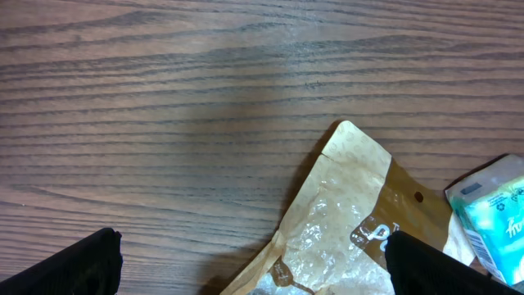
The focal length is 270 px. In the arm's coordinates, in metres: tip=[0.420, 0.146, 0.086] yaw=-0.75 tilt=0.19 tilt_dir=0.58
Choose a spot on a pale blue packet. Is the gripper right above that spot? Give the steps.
Pale blue packet: pixel (486, 196)
Going straight down, the gripper lands at: (254, 165)
Offset right in the picture ≈ 0.145 m
Offset up in the picture ≈ -0.012 m
Picture right, in the arm's axes = (cos(yaw), sin(yaw)) = (cos(-0.75), sin(-0.75)) = (0.732, -0.682)
Picture up, in the arm's axes = (-sin(yaw), cos(yaw)) = (0.682, 0.732)
Move = offset right * picture right + offset up * picture up = 0.145 * (0.732, -0.682) + (-0.012) * (0.682, 0.732) = (0.098, -0.108) m
Goal = tip + move = (0.420, 0.146) + (0.098, -0.108) = (0.518, 0.038) m
Length of the move = sqrt(0.098^2 + (-0.108)^2) = 0.146 m
Lined up (within 0.02 m)? 0.146 >= 0.02, so no
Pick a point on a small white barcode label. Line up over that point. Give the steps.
Small white barcode label: pixel (476, 238)
Going straight down, the gripper lands at: (254, 165)
Offset right in the picture ≈ 0.152 m
Offset up in the picture ≈ -0.047 m
Picture right, in the arm's axes = (cos(yaw), sin(yaw)) = (cos(-0.75), sin(-0.75)) = (0.732, -0.682)
Picture up, in the arm's axes = (-sin(yaw), cos(yaw)) = (0.682, 0.732)
Move = offset right * picture right + offset up * picture up = 0.152 * (0.732, -0.682) + (-0.047) * (0.682, 0.732) = (0.079, -0.138) m
Goal = tip + move = (0.420, 0.146) + (0.079, -0.138) = (0.499, 0.008) m
Length of the move = sqrt(0.079^2 + (-0.138)^2) = 0.159 m
Lined up already (within 0.02 m)? 0.159 >= 0.02, so no
